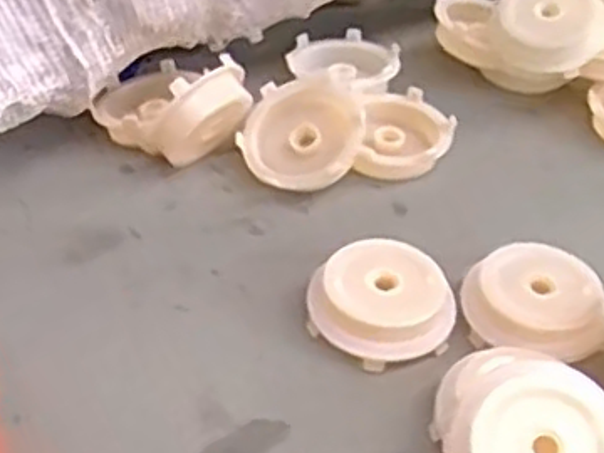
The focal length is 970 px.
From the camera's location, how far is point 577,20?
482 millimetres

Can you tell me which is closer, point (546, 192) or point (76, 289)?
point (76, 289)

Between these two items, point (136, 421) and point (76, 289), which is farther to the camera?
point (76, 289)

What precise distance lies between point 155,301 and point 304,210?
8.7 centimetres

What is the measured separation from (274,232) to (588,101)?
0.192 m

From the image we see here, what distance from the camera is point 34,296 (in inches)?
15.66

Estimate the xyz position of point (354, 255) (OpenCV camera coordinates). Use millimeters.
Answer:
(21, 12, 397)

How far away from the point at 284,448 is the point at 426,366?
0.224 feet

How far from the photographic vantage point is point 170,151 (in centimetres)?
45.2

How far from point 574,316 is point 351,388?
3.66 inches

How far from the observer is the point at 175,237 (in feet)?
1.415

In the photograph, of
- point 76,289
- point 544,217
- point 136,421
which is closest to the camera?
point 136,421

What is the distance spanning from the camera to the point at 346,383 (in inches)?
14.71

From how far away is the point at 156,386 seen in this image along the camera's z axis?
365 mm

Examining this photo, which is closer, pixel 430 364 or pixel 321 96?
pixel 430 364

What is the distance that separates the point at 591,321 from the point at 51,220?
231 millimetres

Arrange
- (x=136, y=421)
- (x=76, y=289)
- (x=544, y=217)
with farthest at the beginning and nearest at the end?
(x=544, y=217), (x=76, y=289), (x=136, y=421)

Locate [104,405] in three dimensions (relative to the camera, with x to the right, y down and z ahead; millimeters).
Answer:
(-73, 66, 357)

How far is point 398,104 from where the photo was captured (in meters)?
0.491

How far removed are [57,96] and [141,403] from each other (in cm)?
14.8

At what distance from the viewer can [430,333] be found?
1.251ft

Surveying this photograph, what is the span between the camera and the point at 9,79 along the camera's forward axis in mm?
404

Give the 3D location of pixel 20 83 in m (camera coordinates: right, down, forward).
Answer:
(-0.120, -0.061, 0.409)
